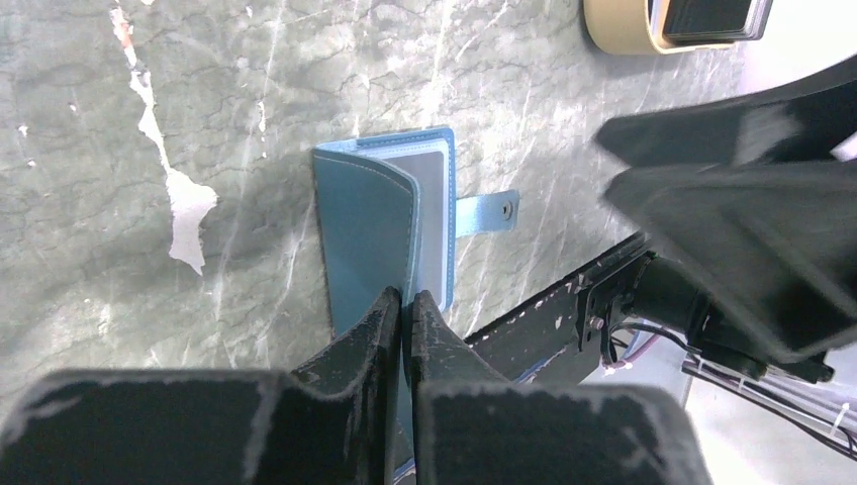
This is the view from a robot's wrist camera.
What's the forward offset of the wallet near (394,217) from the fingertips along the tool axis, in centimetres?
2.0 cm

how far is the wallet near (394,217) off the gripper centerline, left or right, in centimetres?
0.5 cm left

